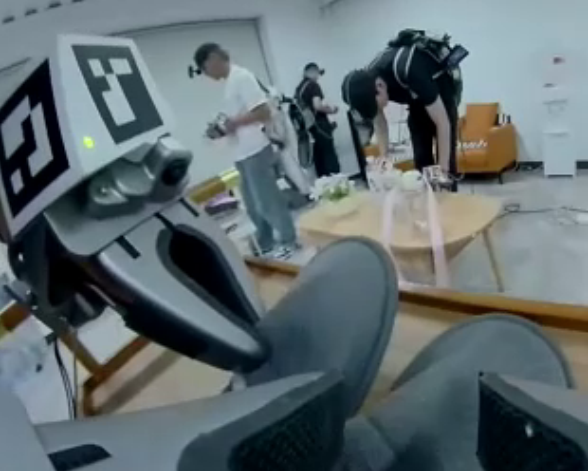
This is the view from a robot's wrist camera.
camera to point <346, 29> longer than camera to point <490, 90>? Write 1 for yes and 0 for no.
1

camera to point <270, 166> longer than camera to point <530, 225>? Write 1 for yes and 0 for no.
1

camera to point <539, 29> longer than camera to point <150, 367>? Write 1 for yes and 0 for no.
1

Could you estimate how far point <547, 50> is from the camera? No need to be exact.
1.7 meters.

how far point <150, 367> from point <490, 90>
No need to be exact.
3.4 meters.

